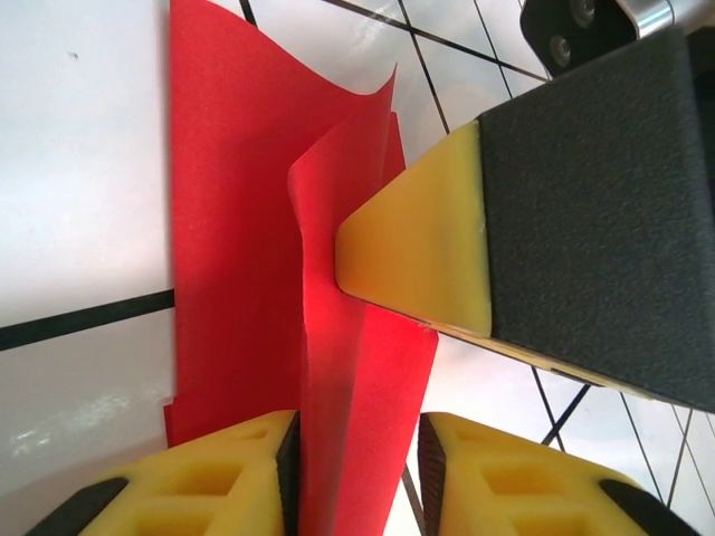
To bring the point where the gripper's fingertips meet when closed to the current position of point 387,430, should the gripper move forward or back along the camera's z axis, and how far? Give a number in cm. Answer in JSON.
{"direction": "forward", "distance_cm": 3.3}

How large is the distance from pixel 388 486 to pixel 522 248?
3.35 inches

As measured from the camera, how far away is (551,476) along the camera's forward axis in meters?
0.068

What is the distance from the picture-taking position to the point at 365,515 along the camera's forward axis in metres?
0.114

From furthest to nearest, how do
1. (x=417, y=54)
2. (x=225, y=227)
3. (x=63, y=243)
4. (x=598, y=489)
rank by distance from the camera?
1. (x=417, y=54)
2. (x=225, y=227)
3. (x=63, y=243)
4. (x=598, y=489)

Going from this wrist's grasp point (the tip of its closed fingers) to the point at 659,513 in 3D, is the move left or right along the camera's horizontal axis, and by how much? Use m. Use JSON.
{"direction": "right", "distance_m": 0.038}

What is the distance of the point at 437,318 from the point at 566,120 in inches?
1.43

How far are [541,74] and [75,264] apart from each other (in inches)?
14.25

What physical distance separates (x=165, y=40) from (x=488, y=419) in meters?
0.162

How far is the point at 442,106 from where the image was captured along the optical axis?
0.212 m

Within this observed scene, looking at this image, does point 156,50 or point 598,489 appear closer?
point 598,489

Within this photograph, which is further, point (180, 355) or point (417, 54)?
point (417, 54)

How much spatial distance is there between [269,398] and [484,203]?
0.225 feet

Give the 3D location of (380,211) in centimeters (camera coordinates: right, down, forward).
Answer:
(0.5, -1.2, 8.7)

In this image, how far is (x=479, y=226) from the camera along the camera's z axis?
0.070 metres

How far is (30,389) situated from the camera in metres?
0.076

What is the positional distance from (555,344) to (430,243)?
0.025 m

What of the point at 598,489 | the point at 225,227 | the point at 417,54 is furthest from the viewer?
the point at 417,54

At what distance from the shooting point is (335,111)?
152 mm

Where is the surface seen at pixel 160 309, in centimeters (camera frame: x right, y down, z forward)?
(-4.2, 0.8, 9.4)

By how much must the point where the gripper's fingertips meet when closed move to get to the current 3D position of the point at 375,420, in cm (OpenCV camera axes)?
(0.4, 0.8, 3.2)

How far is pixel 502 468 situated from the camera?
2.74 inches

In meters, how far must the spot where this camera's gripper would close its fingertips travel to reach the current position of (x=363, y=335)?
0.041

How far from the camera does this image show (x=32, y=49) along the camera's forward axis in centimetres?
9.1

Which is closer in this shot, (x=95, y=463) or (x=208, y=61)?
(x=95, y=463)

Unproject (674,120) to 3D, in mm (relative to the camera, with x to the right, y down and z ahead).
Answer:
(44, -21, 60)

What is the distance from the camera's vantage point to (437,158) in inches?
2.97
